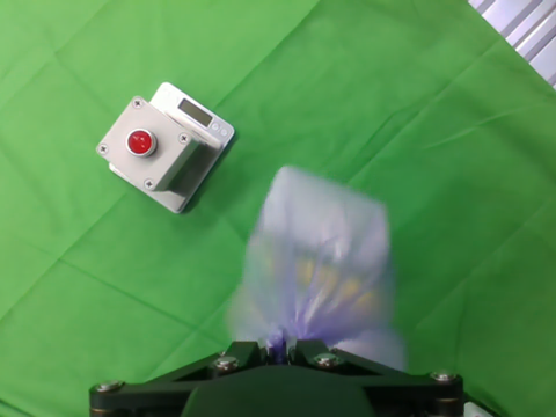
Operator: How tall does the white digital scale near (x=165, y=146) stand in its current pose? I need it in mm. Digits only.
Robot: 114
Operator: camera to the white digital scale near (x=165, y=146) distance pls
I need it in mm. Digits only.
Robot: 542
